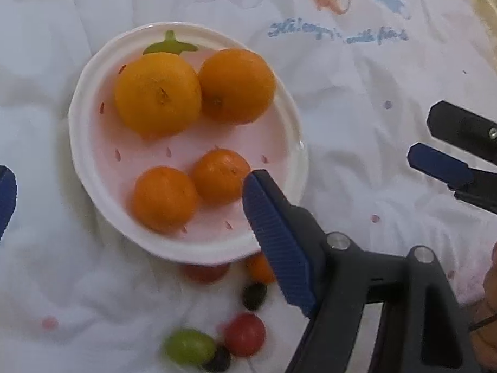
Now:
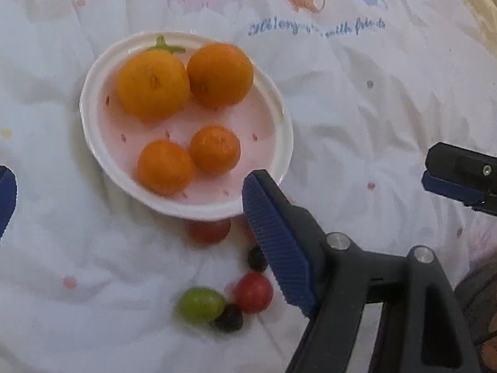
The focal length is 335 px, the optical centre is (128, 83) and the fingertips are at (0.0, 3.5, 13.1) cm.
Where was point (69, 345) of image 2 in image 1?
out of view
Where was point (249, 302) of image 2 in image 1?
[239, 346]
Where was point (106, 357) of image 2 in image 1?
out of view
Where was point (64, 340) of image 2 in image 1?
out of view
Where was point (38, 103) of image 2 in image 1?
[19, 107]
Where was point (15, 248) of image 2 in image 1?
out of view
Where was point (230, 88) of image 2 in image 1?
[247, 106]
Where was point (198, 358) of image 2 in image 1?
out of view
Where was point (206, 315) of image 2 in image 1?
[194, 358]
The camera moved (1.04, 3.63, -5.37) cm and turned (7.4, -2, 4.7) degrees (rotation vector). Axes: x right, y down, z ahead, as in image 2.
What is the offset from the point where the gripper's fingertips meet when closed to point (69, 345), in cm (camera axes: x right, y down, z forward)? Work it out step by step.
Match in image 1: out of view, so can't triangulate
Depth by eye ≈ 17.0 cm
Right of the camera ≈ -3.9 cm
Down from the camera ≈ 17.5 cm
Offset = (right, down, depth) − fingertips = (-3.9, 17.5, 17.0) − (0.0, 3.5, 13.1) = (-3.9, 14.0, 3.9) cm
Between the fingers? no
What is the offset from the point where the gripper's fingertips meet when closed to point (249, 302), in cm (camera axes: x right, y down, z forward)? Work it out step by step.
Match in image 1: (239, 346)
Lens distortion: too large to triangulate
Depth by eye ≈ 19.3 cm
Right of the camera ≈ 8.8 cm
Down from the camera ≈ 15.9 cm
Offset = (right, down, depth) − fingertips = (8.8, 15.9, 19.3) − (0.0, 3.5, 13.1) = (8.8, 12.4, 6.2) cm
Between the fingers? no
